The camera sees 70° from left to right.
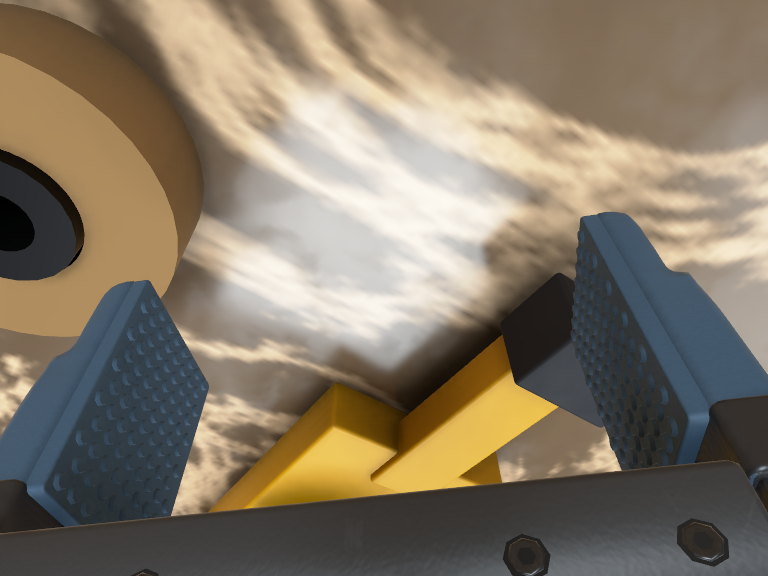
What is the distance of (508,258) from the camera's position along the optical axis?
0.228 m

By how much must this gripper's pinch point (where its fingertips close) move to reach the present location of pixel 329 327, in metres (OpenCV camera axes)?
(-0.022, 0.013, 0.120)

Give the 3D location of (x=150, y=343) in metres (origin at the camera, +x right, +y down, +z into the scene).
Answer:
(-0.051, 0.012, 0.120)

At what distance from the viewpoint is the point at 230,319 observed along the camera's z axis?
24.8 cm

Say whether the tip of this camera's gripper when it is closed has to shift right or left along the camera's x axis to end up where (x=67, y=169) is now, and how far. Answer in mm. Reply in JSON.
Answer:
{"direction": "left", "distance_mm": 90}

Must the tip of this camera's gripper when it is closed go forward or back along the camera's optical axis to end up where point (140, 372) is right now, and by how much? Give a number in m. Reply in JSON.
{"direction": "back", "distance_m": 0.017}

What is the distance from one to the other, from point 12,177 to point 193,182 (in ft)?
0.172

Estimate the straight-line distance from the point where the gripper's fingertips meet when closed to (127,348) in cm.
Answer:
5.4

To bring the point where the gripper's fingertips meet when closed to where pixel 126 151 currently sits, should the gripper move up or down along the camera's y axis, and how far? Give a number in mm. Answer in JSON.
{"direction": "up", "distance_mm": 45}

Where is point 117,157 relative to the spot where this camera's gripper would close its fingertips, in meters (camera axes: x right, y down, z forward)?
(-0.074, -0.043, 0.028)

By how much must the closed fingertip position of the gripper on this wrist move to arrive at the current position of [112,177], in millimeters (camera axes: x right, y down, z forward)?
(-78, -38, 32)

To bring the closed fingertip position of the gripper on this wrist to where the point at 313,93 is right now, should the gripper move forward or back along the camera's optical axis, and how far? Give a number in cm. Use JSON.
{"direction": "forward", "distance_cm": 5.2}

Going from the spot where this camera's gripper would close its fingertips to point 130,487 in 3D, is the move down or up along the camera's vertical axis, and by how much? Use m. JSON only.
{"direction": "down", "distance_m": 0.033}

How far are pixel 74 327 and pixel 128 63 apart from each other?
0.096m

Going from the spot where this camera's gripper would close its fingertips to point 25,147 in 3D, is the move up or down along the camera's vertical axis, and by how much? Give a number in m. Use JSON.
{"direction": "up", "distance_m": 0.046}

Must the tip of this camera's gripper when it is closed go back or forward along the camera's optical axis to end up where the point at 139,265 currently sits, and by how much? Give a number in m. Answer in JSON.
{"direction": "forward", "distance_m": 0.053}

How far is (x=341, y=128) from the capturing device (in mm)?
191

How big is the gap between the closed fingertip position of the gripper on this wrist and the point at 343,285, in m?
0.106

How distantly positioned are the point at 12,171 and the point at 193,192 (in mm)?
53

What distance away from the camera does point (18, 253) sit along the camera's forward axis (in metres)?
0.175
